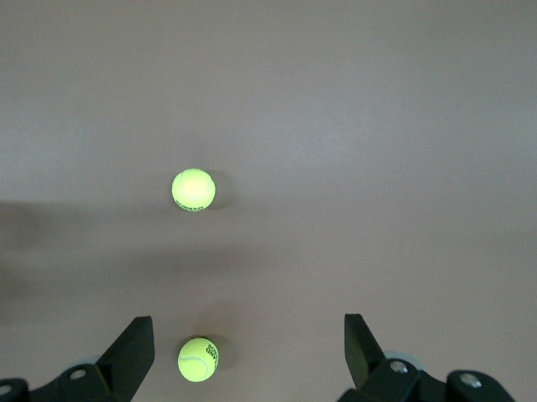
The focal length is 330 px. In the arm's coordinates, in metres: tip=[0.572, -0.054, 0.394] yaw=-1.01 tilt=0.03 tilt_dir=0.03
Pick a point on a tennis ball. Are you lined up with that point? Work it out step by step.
Tennis ball: at (198, 355)
Where the gripper would land: (258, 216)
Offset right in the image: about -0.100 m
Offset up in the image: about -0.219 m
Image right, in the arm's axes = (cos(yaw), sin(yaw)) = (cos(-1.01), sin(-1.01)) = (0.532, -0.847)
Image up, in the arm's axes = (-sin(yaw), cos(yaw)) = (0.847, 0.532)
Move = offset right * image right + offset up * image up = -0.100 * (0.532, -0.847) + (-0.219) * (0.847, 0.532) = (-0.239, -0.032) m
Goal = tip + move = (0.572, -0.054) + (-0.239, -0.032) = (0.333, -0.086) m
Distance to move = sqrt((-0.239)^2 + (-0.032)^2) = 0.241 m
Lined up (within 0.02 m)? 0.241 >= 0.02, so no
